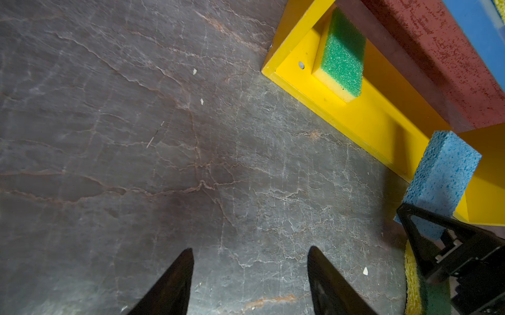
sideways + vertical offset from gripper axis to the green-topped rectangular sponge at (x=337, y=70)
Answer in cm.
The gripper should go 11.1 centimetres right and 7.8 centimetres up.

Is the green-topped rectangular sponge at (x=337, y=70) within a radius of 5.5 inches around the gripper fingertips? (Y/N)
N

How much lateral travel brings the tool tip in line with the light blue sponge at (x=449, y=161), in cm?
That's 24.6 centimetres right.

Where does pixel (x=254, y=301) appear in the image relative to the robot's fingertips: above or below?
In the image, pixel (x=254, y=301) is below the robot's fingertips.

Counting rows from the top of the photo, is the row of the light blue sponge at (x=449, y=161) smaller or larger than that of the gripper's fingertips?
The row number is smaller for the light blue sponge at (x=449, y=161).

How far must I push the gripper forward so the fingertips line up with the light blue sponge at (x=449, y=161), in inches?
Approximately 5.0 inches.

